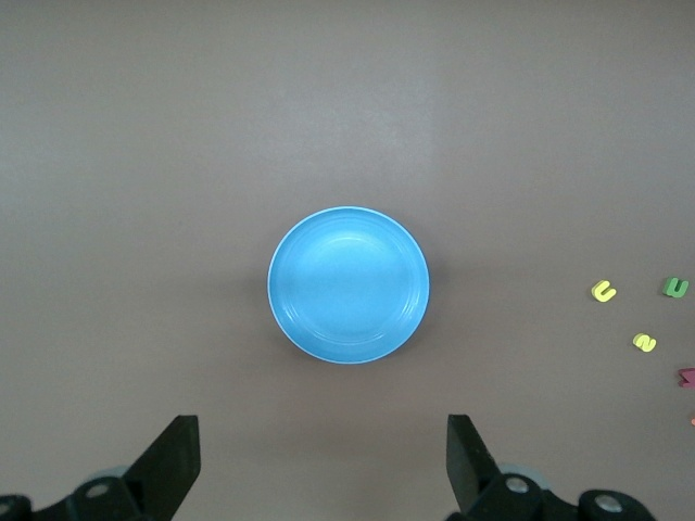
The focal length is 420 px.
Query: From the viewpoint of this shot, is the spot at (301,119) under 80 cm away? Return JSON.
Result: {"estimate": true}
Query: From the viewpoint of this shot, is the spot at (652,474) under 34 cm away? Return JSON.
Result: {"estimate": false}
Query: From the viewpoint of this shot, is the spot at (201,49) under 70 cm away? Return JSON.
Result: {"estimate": true}
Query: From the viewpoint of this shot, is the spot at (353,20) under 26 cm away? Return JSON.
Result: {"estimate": false}
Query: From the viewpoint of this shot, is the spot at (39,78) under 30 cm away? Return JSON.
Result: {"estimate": false}
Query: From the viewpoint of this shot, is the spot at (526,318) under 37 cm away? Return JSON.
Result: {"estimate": false}
